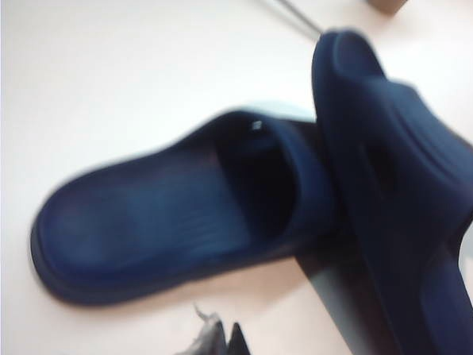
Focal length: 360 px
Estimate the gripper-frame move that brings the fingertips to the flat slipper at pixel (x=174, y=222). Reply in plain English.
In the gripper's frame, the offset from the fingertips to the flat slipper at pixel (x=174, y=222) is 4.9 centimetres left, 5.4 centimetres down and 13.2 centimetres forward.
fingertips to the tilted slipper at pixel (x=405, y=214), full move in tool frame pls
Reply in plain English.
In the gripper frame, the offset from the fingertips to the tilted slipper at pixel (x=405, y=214) is 9.5 centimetres right, 3.8 centimetres down and 12.0 centimetres forward.
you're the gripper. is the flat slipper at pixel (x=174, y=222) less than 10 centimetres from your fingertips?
nope
